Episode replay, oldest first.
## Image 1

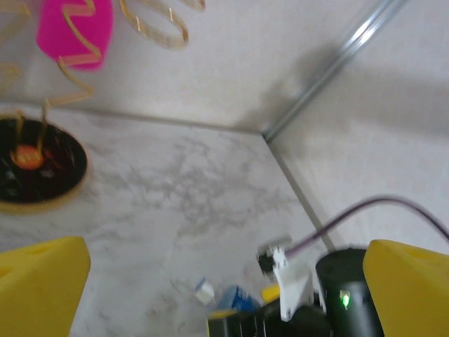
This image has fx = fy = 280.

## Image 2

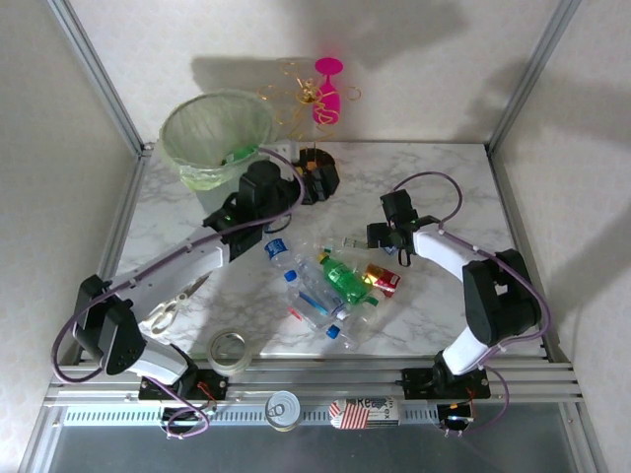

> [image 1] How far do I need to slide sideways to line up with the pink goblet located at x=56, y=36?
left 205mm
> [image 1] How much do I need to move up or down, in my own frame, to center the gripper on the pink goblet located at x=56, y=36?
up 48mm
